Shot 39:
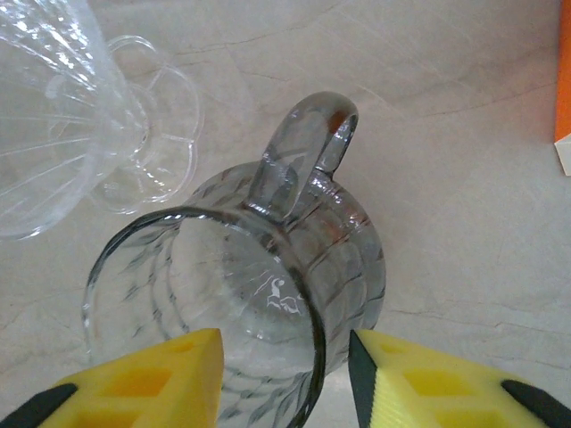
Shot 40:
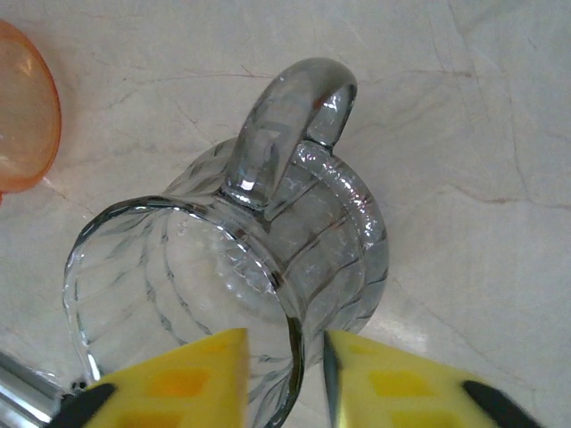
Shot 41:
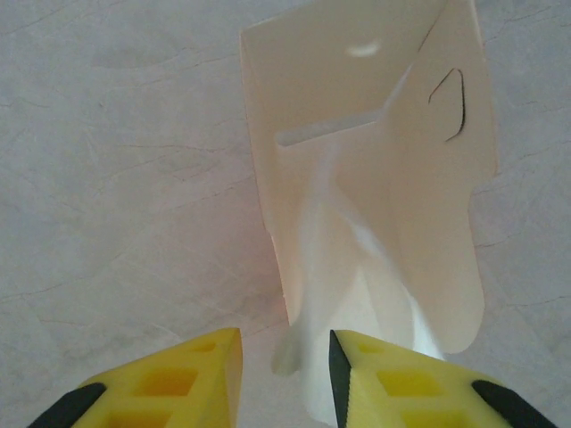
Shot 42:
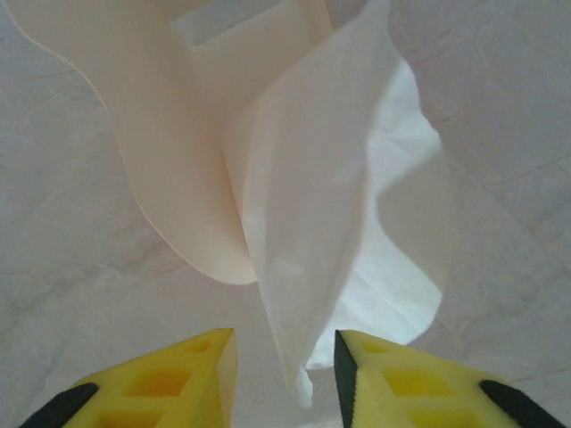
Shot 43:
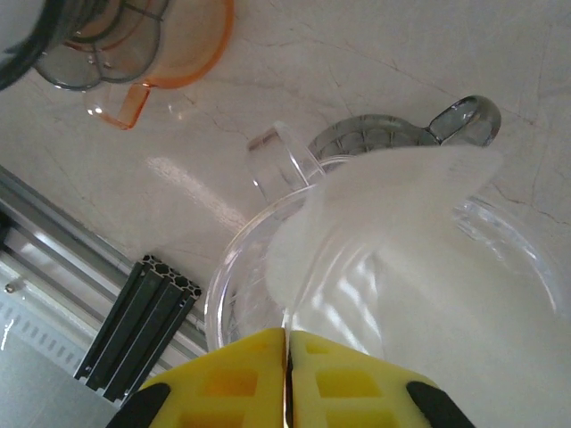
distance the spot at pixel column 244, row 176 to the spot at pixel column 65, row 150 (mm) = 156
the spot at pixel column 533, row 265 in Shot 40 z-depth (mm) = 148
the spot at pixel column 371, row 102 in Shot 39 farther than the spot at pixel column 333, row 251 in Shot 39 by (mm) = 49
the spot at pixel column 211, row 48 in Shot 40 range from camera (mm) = 174
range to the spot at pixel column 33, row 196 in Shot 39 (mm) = 229
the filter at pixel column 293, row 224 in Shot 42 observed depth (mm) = 160
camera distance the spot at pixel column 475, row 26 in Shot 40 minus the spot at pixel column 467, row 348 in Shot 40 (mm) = -26
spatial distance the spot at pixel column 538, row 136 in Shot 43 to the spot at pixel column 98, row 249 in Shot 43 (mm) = 358
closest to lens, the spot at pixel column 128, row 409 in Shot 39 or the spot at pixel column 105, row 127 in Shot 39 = spot at pixel column 128, row 409 in Shot 39
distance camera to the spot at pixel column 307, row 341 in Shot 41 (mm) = 181
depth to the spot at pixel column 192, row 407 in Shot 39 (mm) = 65
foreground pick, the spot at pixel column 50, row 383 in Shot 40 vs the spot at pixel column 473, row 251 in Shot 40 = spot at pixel column 473, row 251 in Shot 40
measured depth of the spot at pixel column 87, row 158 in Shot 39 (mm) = 215
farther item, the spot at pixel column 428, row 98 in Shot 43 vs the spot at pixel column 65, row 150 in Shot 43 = spot at pixel column 65, row 150 in Shot 43
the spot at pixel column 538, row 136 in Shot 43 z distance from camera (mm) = 232
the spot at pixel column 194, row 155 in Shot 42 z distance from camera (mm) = 126
